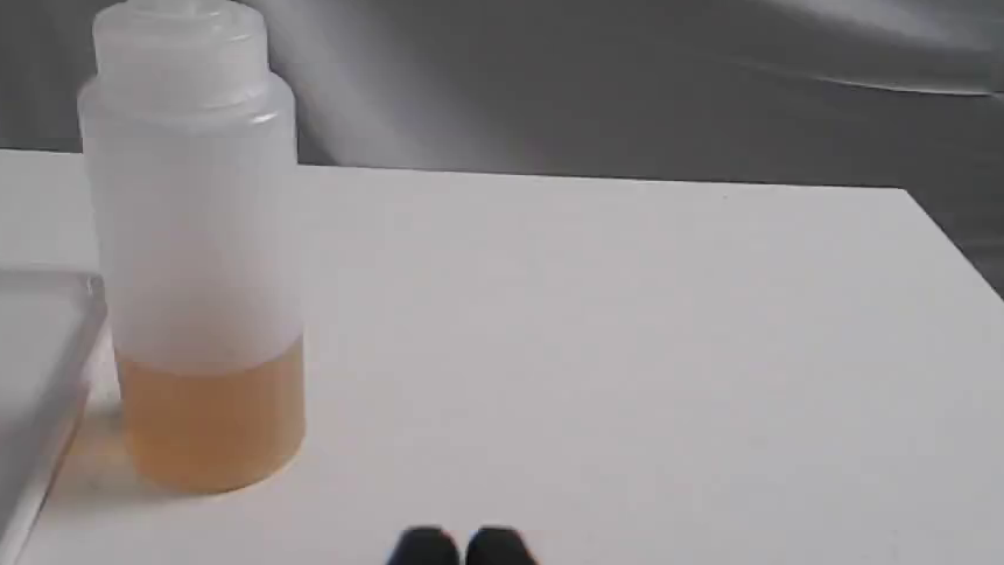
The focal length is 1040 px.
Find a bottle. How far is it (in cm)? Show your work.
Position in the image: (183, 103)
Edges: (98, 250), (287, 228)
Apparent span = √((287 − 98)² + (250 − 228)²) = 190 px
Physical span ≈ 6.4 cm
Distance = focal length × physical span / apparent span = 1040 × 6.4 / 190 = 35.0 cm
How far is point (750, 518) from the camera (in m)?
0.42
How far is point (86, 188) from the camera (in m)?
0.63
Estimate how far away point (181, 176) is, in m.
0.33
